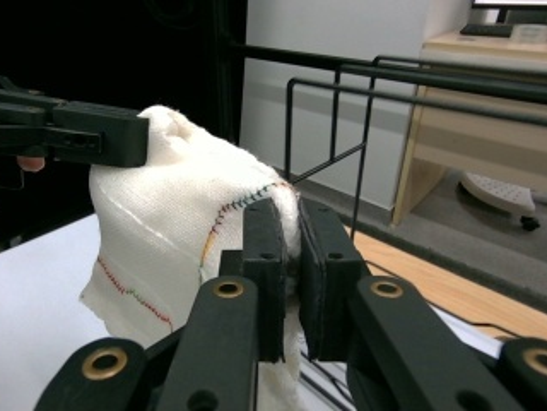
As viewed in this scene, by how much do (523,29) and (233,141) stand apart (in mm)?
1127

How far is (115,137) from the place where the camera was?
166 mm

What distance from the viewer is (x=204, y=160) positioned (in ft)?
0.537

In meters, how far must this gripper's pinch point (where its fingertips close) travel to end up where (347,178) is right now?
1.599

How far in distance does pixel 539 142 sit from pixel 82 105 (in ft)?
4.545

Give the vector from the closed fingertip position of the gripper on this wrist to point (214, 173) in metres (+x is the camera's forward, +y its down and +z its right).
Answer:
(0.040, -0.019, -0.027)

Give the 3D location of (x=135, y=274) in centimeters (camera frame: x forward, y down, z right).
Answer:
(17.9, 3.4, -6.8)

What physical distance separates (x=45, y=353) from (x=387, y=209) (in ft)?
4.753

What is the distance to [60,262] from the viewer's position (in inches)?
18.70

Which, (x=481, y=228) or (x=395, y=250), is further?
(x=481, y=228)

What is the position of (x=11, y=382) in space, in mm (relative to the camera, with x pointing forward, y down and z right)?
(331, 165, -244)

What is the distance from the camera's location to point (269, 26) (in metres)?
1.603

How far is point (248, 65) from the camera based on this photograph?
1.805m

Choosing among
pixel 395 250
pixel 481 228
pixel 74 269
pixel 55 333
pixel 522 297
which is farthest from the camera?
pixel 481 228

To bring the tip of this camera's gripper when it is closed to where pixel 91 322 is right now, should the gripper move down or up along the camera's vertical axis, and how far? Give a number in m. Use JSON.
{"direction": "down", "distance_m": 0.121}

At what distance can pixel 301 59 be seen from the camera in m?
1.239

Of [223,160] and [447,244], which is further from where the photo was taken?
[447,244]

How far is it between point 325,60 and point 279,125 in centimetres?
66.0

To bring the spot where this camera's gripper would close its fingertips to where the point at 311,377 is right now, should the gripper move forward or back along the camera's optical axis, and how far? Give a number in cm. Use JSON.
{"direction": "forward", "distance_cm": 23.1}

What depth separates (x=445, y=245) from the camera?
60.00 inches

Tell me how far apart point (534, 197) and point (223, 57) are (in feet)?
5.202

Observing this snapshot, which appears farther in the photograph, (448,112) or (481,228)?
(481,228)

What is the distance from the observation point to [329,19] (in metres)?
1.417

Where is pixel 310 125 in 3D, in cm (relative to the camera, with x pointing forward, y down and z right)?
(170.1, -36.2, 16.5)

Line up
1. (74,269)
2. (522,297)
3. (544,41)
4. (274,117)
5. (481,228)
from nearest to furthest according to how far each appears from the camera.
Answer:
1. (74,269)
2. (544,41)
3. (522,297)
4. (481,228)
5. (274,117)

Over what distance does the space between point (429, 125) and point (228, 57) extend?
82.0 cm

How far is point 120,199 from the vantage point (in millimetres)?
171
